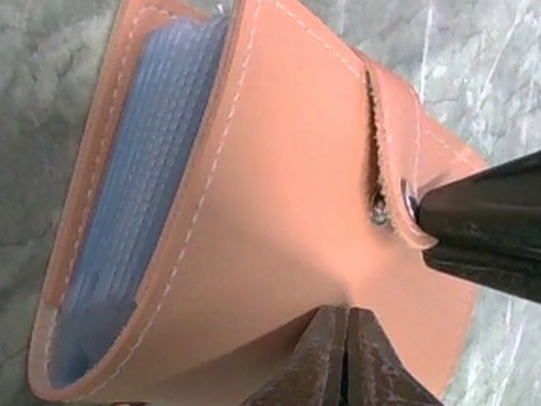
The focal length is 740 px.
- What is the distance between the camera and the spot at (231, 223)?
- 121mm
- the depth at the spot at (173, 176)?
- 118mm
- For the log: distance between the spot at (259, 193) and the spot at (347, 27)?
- 72mm
